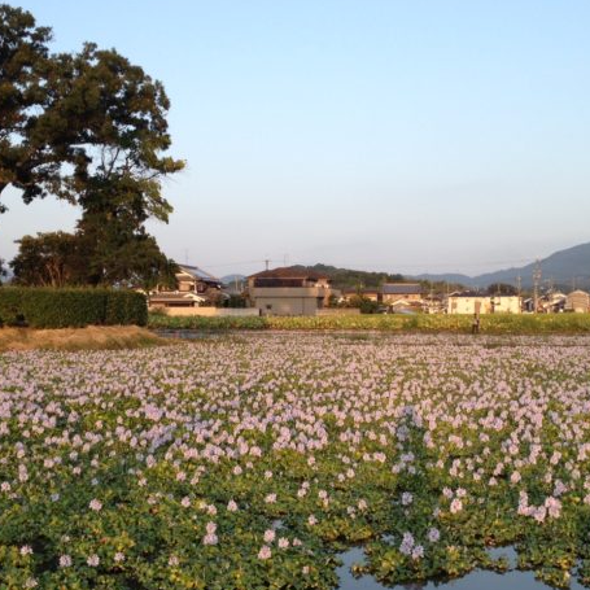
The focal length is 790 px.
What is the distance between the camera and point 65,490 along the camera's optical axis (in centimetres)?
861

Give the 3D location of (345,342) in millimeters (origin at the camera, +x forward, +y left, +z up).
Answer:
(34616, -2212, -2101)

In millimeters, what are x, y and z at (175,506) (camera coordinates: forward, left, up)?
(7992, 1204, -2135)

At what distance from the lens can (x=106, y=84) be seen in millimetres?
41424

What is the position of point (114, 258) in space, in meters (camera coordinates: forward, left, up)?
(45.33, 10.23, 2.05)

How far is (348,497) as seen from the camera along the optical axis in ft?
27.8

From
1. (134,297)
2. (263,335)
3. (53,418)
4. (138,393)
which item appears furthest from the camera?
(263,335)

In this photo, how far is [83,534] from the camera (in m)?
7.18

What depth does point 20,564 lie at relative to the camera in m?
6.34

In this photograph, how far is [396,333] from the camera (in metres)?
44.8

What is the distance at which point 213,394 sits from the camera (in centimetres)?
1536

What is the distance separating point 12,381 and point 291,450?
869 centimetres

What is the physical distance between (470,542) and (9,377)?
43.4 feet

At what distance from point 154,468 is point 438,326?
42056 millimetres

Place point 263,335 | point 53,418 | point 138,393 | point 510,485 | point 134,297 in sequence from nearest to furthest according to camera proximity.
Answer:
point 510,485 < point 53,418 < point 138,393 < point 134,297 < point 263,335

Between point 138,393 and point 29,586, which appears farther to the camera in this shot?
point 138,393

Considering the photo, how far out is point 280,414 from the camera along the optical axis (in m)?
13.2

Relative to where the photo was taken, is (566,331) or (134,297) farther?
(566,331)

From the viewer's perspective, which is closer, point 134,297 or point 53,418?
point 53,418

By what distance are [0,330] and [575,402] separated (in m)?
23.1

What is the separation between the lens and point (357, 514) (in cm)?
791

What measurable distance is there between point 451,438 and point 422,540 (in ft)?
11.3

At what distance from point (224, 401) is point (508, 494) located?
6.88 meters
